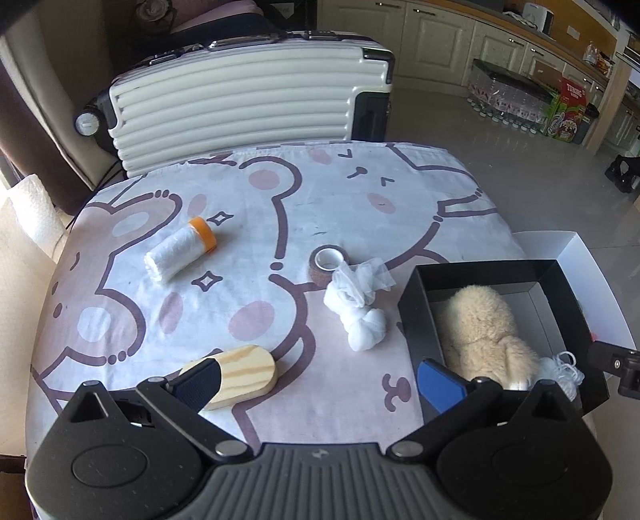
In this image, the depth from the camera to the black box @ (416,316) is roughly 25.8cm.
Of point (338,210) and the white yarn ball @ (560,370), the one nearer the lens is the white yarn ball @ (560,370).
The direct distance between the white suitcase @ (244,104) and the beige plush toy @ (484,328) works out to 44.2cm.
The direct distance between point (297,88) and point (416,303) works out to 36.7cm.
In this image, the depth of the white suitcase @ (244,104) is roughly 38.7cm.
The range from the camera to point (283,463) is 5.6cm.
